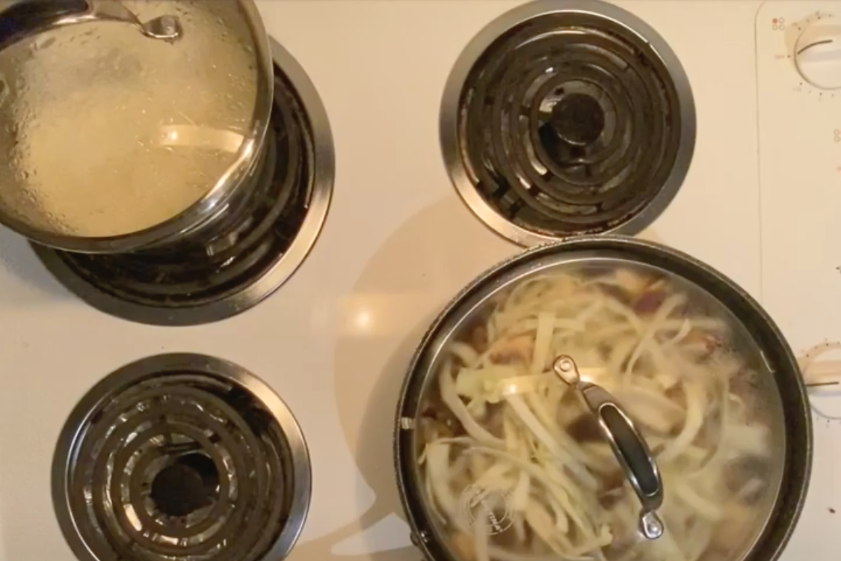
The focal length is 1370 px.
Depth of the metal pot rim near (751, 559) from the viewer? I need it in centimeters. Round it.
95 cm
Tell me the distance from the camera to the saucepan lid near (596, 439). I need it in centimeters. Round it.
94 cm
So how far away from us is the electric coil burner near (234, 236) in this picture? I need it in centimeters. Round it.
108 cm
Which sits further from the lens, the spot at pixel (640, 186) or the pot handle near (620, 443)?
The spot at pixel (640, 186)
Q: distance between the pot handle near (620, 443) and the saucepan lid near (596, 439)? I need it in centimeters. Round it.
7 cm
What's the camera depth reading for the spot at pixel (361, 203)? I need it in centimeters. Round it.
106 cm
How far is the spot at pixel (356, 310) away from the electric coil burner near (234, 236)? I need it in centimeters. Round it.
11 cm
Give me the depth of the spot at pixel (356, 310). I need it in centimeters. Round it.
106 cm
